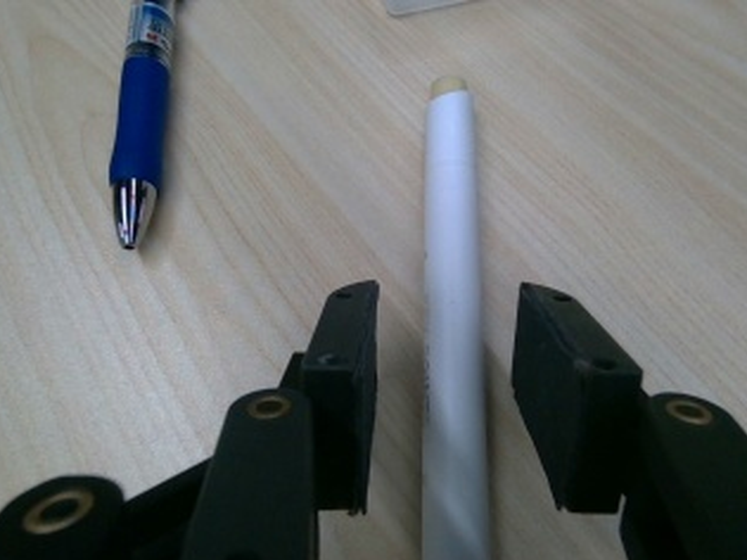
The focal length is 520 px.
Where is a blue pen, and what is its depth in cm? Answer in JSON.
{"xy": [136, 162], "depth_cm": 12.5}
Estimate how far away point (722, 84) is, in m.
0.15
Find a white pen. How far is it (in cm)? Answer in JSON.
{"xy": [456, 523], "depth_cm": 9.5}
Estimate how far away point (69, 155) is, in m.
0.14
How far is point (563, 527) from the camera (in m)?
0.10
